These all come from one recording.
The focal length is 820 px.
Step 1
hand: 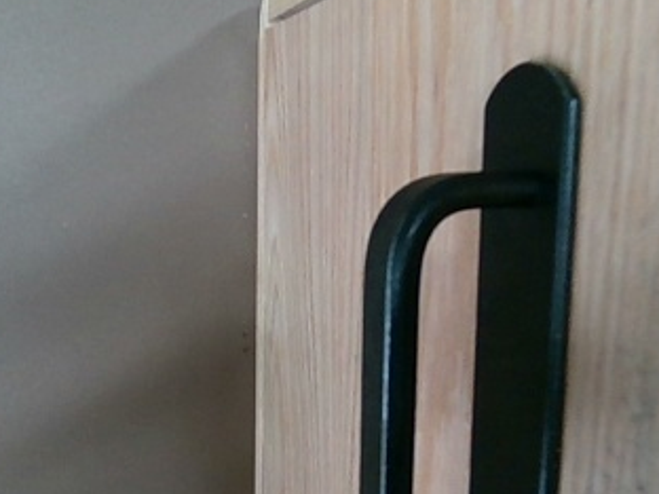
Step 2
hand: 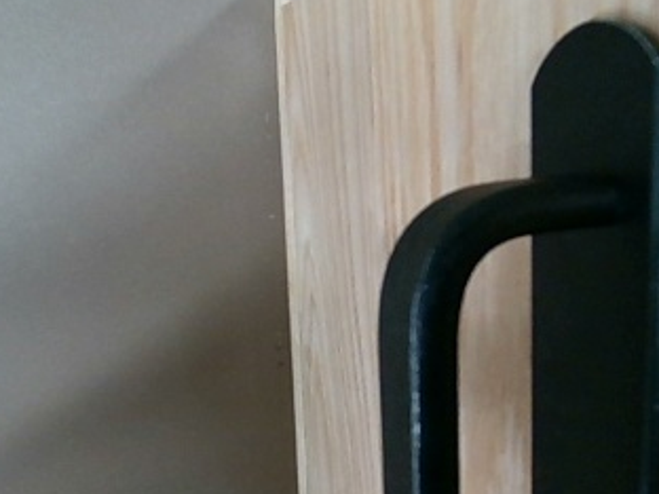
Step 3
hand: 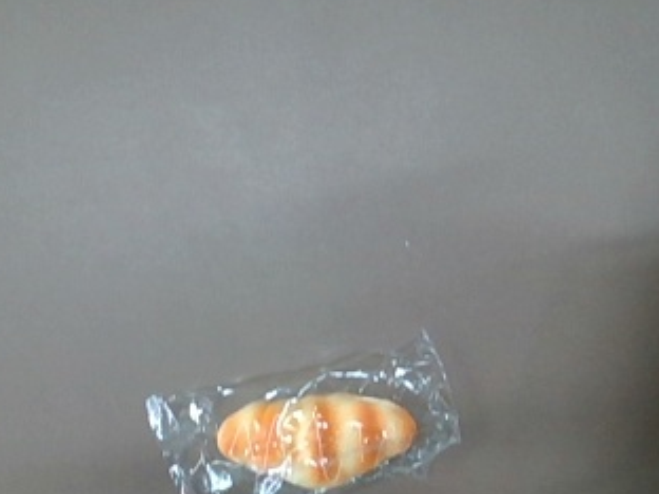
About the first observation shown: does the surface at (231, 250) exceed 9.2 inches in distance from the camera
yes

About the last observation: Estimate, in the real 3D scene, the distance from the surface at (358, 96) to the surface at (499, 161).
~4 inches

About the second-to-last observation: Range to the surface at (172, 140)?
~14 inches

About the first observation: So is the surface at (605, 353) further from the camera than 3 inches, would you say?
yes

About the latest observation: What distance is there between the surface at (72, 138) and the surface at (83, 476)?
~9 inches

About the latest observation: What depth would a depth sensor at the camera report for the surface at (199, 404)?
~21 inches

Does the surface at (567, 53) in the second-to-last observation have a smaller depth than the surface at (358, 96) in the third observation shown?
yes

